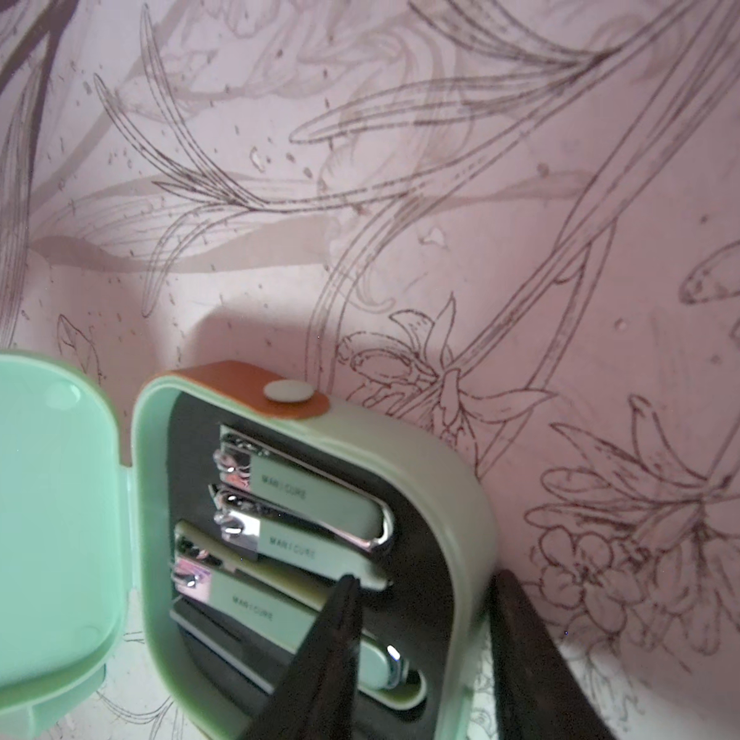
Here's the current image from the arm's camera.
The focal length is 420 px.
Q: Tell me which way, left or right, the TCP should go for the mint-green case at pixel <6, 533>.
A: Left
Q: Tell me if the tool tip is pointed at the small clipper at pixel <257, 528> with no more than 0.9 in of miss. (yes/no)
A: No
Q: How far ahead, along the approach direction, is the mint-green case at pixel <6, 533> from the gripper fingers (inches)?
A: Approx. 0.9 in
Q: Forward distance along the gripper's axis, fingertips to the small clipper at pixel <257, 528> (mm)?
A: Approx. 16 mm
